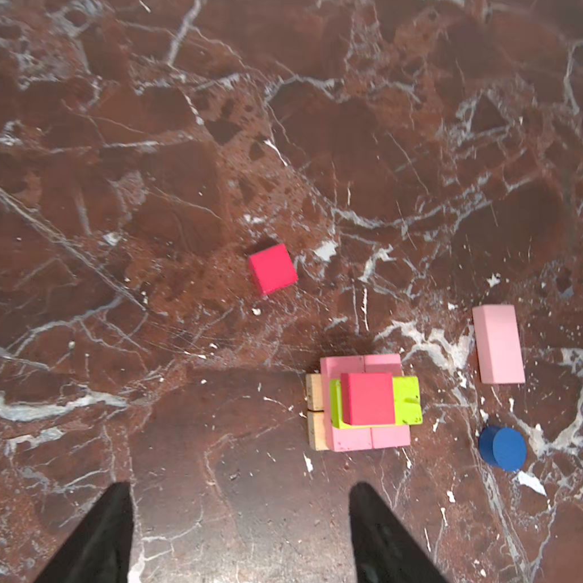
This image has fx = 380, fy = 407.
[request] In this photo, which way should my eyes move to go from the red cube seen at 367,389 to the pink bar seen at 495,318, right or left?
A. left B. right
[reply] B.
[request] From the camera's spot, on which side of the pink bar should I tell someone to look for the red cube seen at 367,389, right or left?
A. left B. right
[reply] A.
